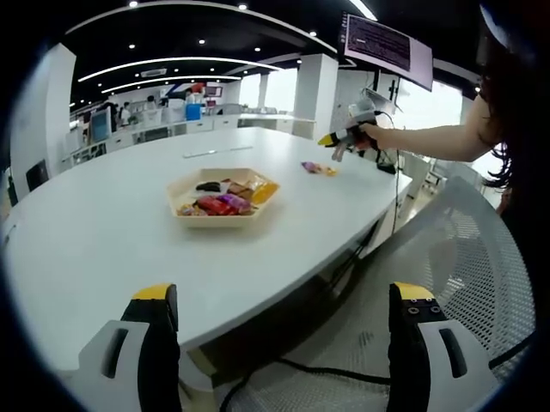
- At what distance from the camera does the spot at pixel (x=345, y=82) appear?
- It's about 426.8 centimeters away.
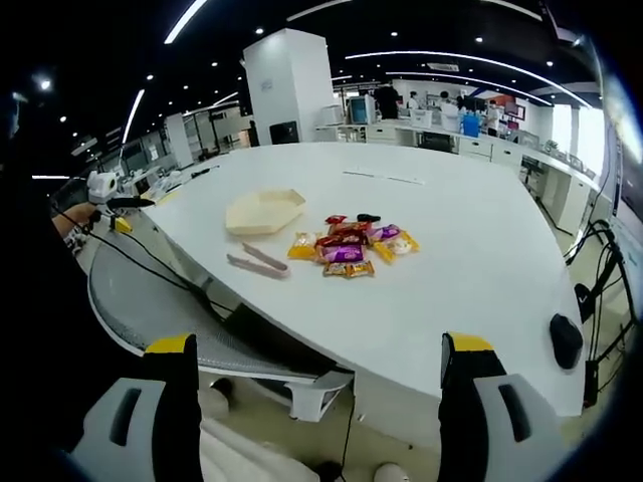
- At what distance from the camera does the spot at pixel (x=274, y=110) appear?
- It's about 291.6 centimeters away.
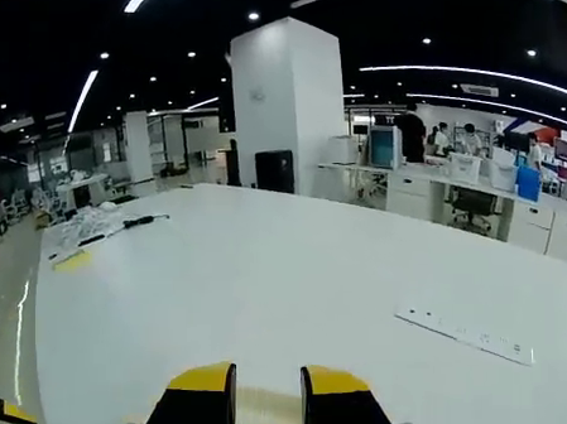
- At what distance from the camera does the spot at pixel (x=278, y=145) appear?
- It's about 307.1 centimeters away.
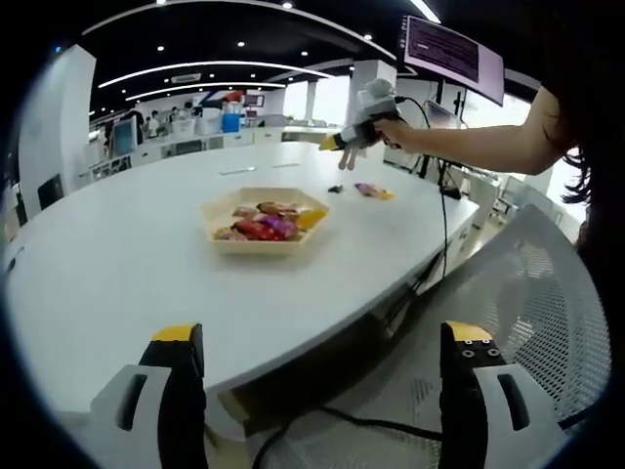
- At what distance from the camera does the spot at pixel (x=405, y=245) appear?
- It's about 32.8 centimeters away.
